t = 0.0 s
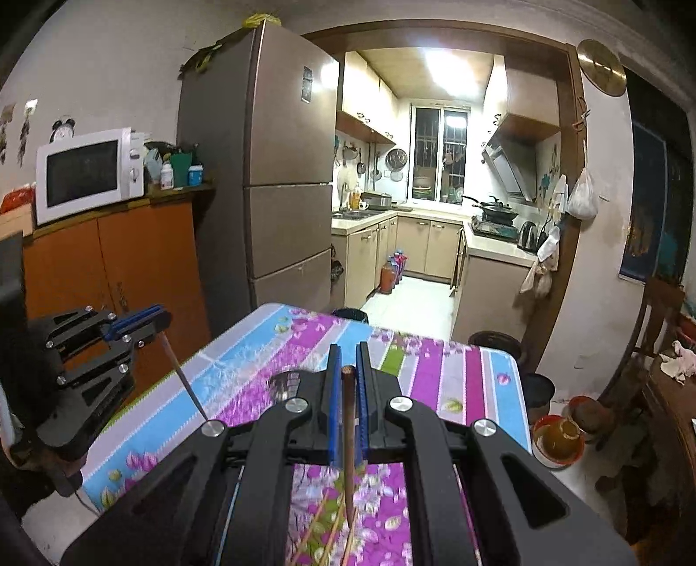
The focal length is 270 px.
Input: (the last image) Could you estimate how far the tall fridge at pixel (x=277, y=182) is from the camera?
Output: 975 mm
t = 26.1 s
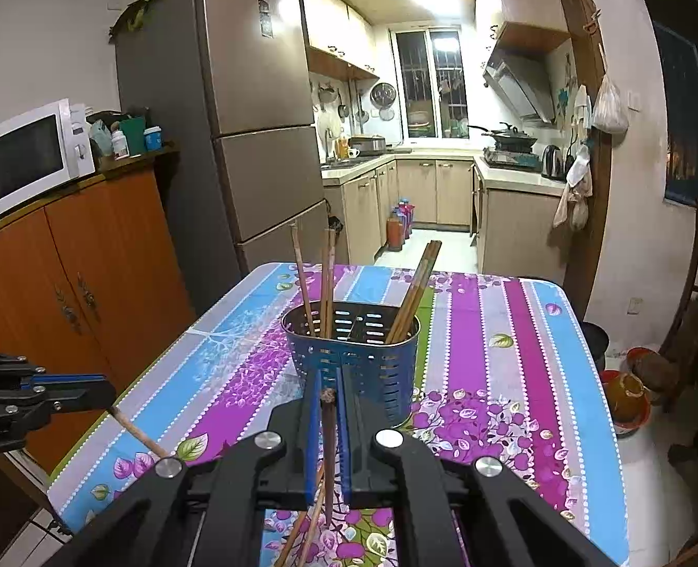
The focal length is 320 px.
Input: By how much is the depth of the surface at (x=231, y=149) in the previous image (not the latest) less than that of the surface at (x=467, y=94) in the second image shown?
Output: 2008 mm
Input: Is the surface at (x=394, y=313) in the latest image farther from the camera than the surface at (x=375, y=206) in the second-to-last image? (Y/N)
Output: N
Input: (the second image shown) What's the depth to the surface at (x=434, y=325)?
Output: 557 mm
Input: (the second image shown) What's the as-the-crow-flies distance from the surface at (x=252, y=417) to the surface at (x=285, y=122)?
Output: 1054 mm
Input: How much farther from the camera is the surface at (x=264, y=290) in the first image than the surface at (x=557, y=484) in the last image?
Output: 793 mm
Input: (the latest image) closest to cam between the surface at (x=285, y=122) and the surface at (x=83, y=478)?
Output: The surface at (x=83, y=478)
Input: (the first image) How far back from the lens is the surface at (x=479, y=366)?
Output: 592 mm
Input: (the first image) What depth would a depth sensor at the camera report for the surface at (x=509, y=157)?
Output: 1696 mm
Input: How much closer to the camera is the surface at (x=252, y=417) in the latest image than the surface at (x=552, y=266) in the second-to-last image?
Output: 736 mm
